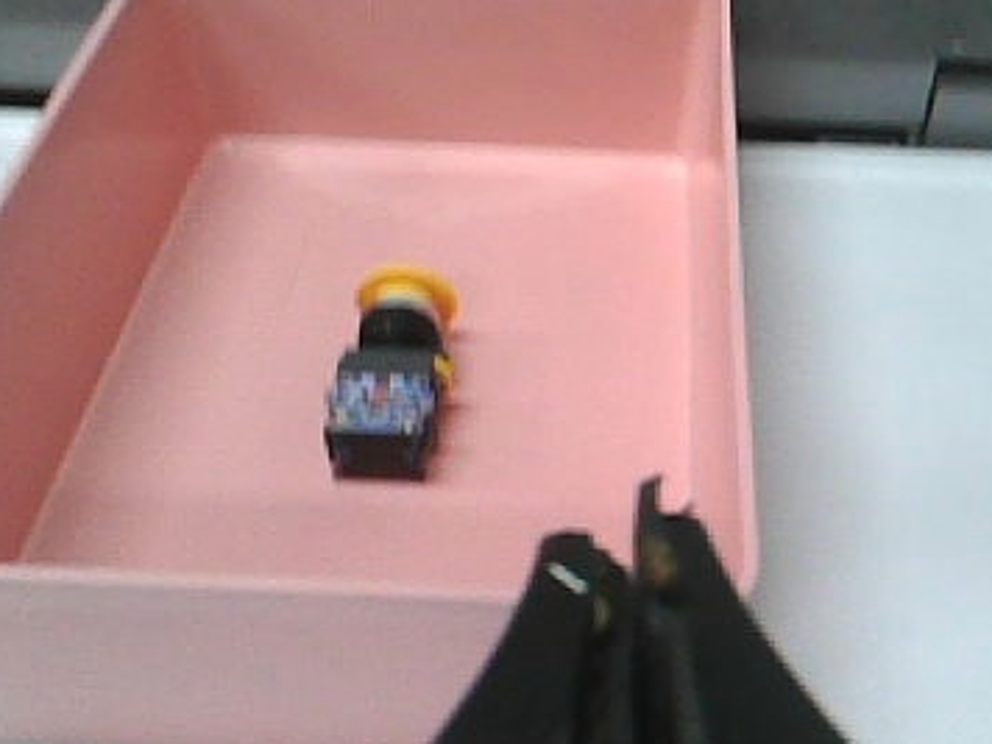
[request] The gripper tips — how far from the pink bin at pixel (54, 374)? Answer in centimetres. Round it.
[reply] approx. 40 cm
[request] Which way to the button from the tool tip, left or right?
[reply] left
[request] Compute the distance along the gripper's forward axis from the finger tips to the button. Answer in centimetres. Round it.
[reply] approx. 33 cm
